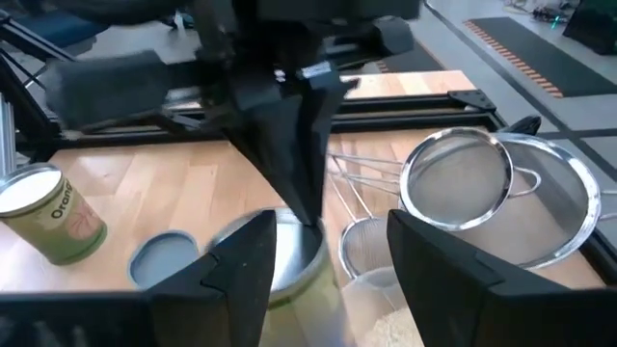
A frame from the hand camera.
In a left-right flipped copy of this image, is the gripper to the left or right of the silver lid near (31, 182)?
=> left
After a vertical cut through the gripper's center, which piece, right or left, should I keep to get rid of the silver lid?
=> right
